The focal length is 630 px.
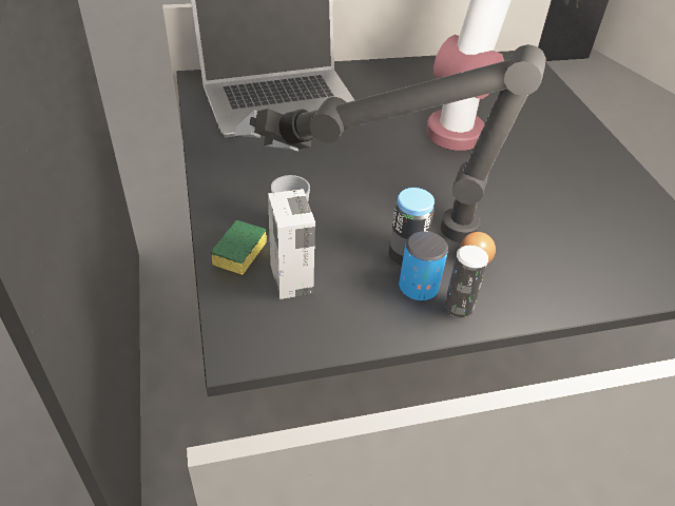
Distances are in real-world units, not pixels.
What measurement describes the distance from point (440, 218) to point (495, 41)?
1.342 ft

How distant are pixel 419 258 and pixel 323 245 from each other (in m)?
0.238

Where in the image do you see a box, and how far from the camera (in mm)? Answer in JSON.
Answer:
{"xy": [291, 242], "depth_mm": 1043}

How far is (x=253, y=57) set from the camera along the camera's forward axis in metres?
1.637

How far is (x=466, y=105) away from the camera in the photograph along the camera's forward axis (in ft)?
4.719

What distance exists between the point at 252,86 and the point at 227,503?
1.195 m

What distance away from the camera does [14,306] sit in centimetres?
77.9

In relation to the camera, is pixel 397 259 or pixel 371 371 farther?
pixel 371 371

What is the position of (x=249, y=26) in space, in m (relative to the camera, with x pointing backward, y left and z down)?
(-1.595, 0.221, -0.569)

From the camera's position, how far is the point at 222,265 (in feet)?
3.850

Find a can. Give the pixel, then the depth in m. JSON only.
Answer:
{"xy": [465, 280], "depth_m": 1.052}

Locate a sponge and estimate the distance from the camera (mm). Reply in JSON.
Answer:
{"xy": [238, 247], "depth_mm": 1173}

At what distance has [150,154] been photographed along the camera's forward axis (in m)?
2.550

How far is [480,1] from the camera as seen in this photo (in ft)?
4.294

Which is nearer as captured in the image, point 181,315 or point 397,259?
point 397,259

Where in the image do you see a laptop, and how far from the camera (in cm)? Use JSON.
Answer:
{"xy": [266, 57], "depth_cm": 164.8}

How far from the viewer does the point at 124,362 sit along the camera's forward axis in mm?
1561

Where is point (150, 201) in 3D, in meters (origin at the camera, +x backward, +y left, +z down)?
(-2.341, 0.688, -0.188)

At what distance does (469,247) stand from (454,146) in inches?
19.34

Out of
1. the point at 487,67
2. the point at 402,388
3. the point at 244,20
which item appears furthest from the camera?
the point at 402,388

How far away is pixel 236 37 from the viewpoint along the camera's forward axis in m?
1.598
